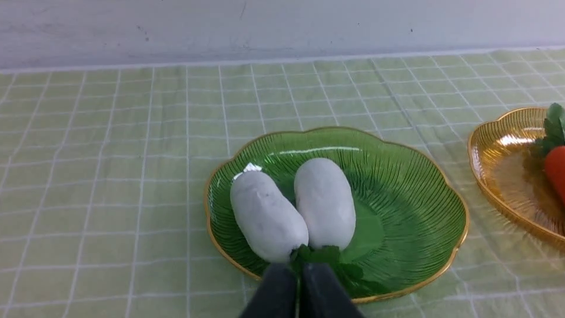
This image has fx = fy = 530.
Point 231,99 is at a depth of 71.4 cm.
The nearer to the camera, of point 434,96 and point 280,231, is point 280,231.
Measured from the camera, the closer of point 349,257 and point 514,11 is point 349,257.
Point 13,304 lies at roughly 44.2 cm from the camera.
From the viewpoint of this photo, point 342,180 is 50.4 cm away.
